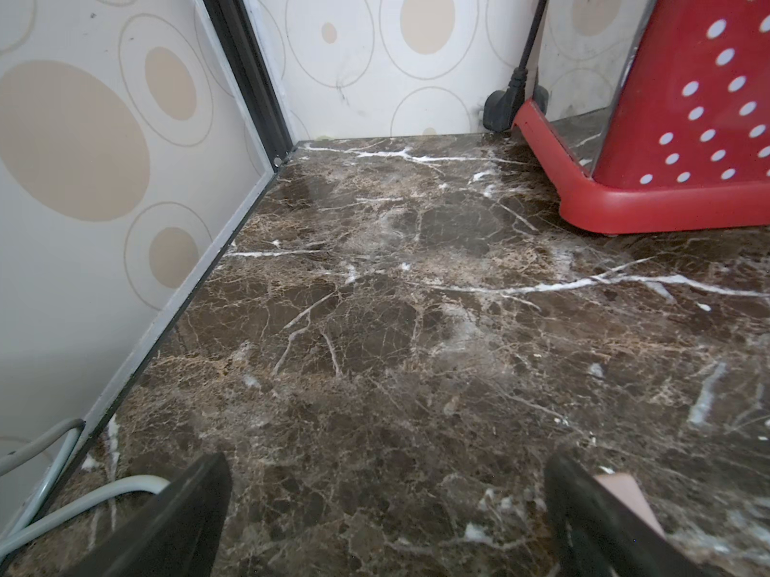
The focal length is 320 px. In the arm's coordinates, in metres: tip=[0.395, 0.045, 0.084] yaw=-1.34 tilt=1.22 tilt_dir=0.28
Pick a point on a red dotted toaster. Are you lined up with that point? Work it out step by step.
Red dotted toaster: pixel (726, 125)
Going straight down, the gripper lands at: (408, 522)
Gap right in the picture ≈ 0.189 m
Gap up in the picture ≈ 0.150 m
Picture right, in the arm's axes = (cos(yaw), sin(yaw)) = (cos(-1.34), sin(-1.34)) = (0.229, -0.973)
Picture up, in the arm's axes = (-sin(yaw), cos(yaw)) = (0.973, 0.229)
Move = gap right × picture right + gap up × picture up = 0.189 × (0.229, -0.973) + 0.150 × (0.973, 0.229) = (0.189, -0.150) m
Target = tip + move = (0.395, 0.045) + (0.189, -0.150) = (0.584, -0.105) m
Distance to move = √(0.189² + (-0.150)²) = 0.241 m
Lined up (within 0.02 m)? 0.241 ≥ 0.02, so no
